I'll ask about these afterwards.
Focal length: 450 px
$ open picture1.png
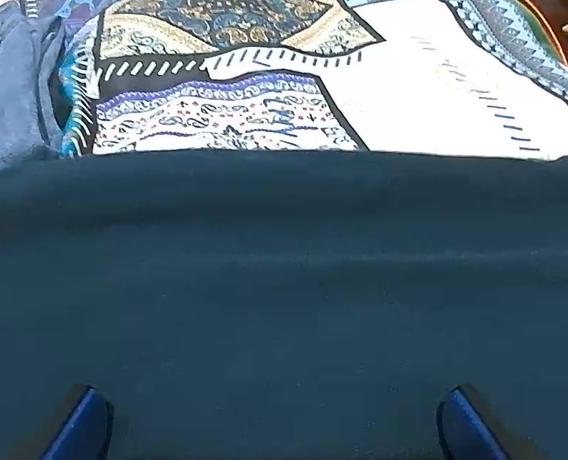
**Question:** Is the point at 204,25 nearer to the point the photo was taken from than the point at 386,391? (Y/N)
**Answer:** N

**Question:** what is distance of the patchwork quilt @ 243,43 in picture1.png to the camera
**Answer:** 32.7 cm from the camera.

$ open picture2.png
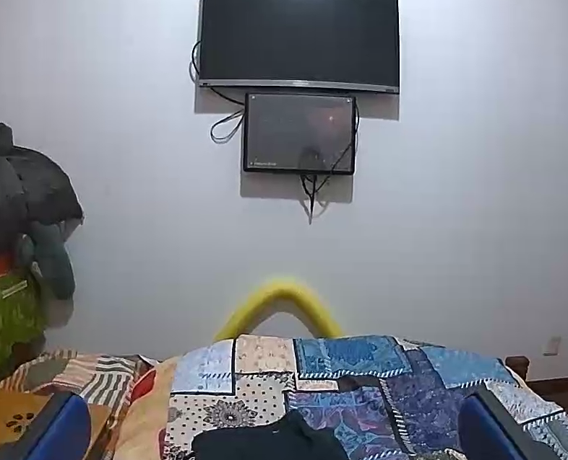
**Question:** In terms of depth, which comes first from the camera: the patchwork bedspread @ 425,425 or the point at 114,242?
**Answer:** Looks like the patchwork bedspread @ 425,425.

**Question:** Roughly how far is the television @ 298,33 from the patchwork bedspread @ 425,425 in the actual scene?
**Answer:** Best guess: 135.3 cm.

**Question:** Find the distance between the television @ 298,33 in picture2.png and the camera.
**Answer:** Its depth is about 151.9 cm.

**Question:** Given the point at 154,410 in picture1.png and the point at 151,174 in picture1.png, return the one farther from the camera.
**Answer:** The point at 151,174 in picture1.png is the farther one.

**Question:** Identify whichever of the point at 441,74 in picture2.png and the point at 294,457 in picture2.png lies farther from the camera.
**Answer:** The farther one is the point at 441,74 in picture2.png.

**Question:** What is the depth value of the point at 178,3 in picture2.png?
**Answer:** Around 155.2 cm.

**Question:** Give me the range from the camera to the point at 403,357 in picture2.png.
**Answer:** Somewhere near 94.2 cm.

